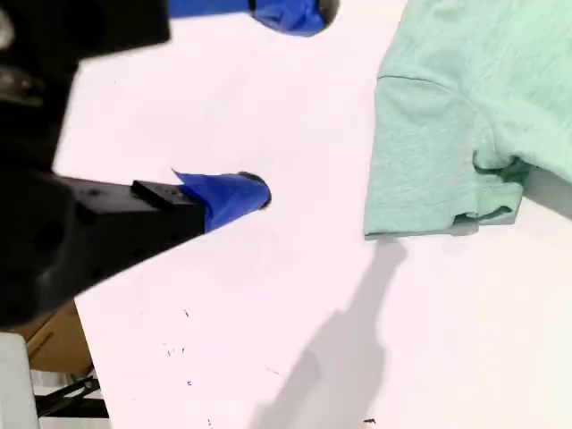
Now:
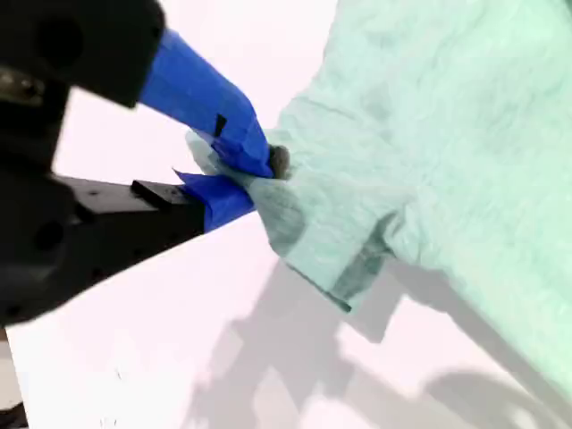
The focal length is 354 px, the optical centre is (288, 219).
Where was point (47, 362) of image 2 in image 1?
[108, 323]
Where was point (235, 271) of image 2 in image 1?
[292, 224]
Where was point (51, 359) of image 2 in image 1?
[112, 320]
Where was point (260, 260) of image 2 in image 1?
[314, 212]
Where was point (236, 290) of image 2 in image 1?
[291, 239]
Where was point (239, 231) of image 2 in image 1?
[298, 192]
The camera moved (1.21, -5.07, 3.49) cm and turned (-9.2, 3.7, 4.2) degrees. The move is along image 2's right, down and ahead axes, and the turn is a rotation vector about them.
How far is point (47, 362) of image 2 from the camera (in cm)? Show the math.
Match in image 1: (108, 323)
Lens distortion: small
With the camera's turn undone = (108, 323) rotated by (9.2, -3.7, -4.2) degrees = (92, 280)
Disparity in y = 280 - 362 = -82 px
Pixels from centre = 280 - 219 = 61 px
Depth = (focal length * move down - pixels from centre * move ahead) / disparity = (354 * (-5.07) - 61 * 3.49) / (-82) = (-1794.78 - 212.89) / (-82) = -2007.67 / (-82) = 24.5 cm
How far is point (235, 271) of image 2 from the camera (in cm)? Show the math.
Match in image 1: (292, 224)
Lens distortion: small
With the camera's turn undone = (292, 224) rotated by (9.2, -3.7, -4.2) degrees = (267, 167)
Disparity in y = 167 - 271 = -104 px
Pixels from centre = 167 - 219 = -52 px
Depth = (focal length * move down - pixels from centre * move ahead) / disparity = (354 * (-5.07) - (-52) * 3.49) / (-104) = (-1794.78 - (-181.48)) / (-104) = -1613.3 / (-104) = 15.5 cm
